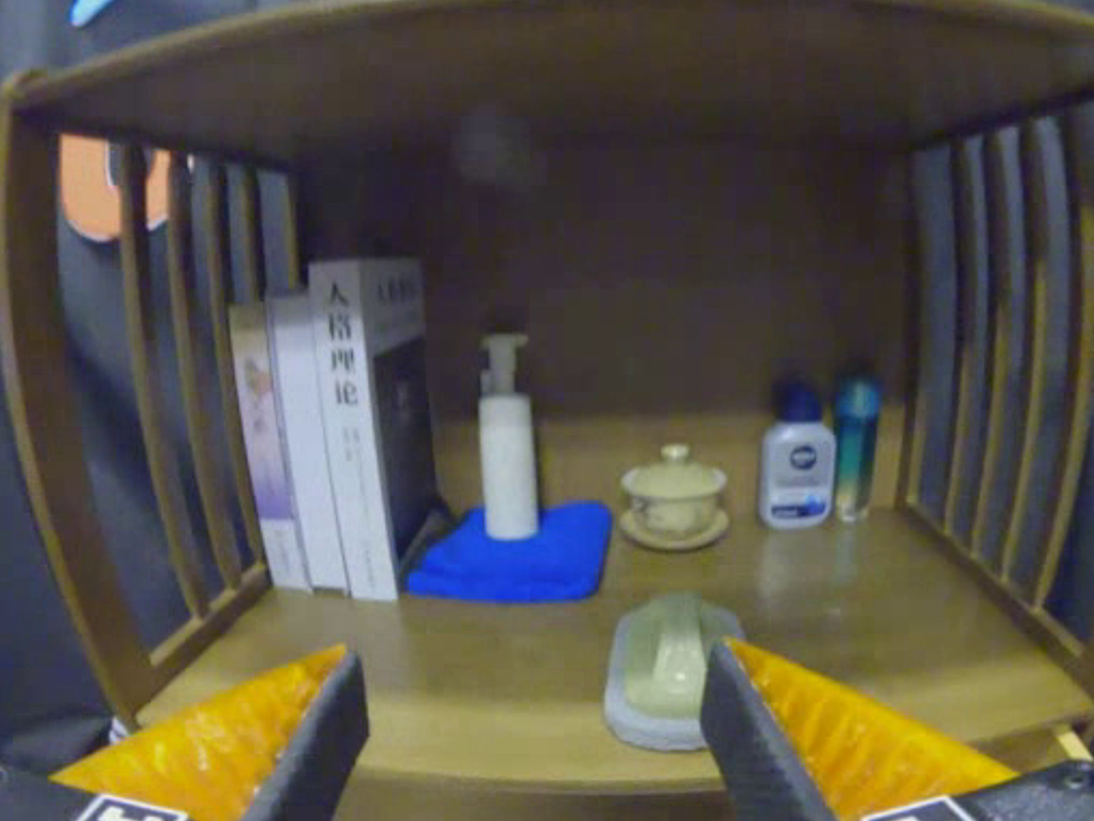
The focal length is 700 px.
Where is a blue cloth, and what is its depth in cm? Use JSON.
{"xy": [477, 572], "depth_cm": 46.3}
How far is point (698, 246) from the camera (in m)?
0.540
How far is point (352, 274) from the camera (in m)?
0.412
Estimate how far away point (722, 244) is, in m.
0.538
